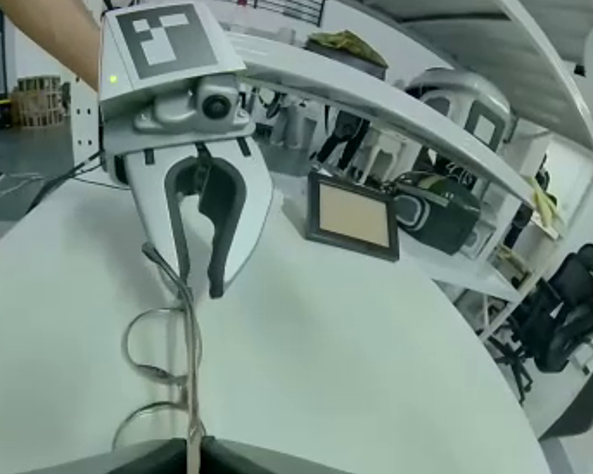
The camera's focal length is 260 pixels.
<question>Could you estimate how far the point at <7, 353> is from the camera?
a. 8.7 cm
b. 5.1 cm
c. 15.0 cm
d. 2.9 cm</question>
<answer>a</answer>
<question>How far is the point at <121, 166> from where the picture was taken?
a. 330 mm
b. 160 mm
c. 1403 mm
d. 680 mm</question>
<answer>b</answer>
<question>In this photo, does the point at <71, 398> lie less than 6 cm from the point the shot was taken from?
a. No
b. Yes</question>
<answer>a</answer>
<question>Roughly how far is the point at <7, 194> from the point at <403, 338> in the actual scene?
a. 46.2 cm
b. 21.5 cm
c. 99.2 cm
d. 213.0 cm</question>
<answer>d</answer>
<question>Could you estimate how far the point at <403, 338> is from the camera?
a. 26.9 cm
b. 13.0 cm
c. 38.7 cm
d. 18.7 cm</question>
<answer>a</answer>
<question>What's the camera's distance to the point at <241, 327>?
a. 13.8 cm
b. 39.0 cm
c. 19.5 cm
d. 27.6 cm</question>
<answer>c</answer>
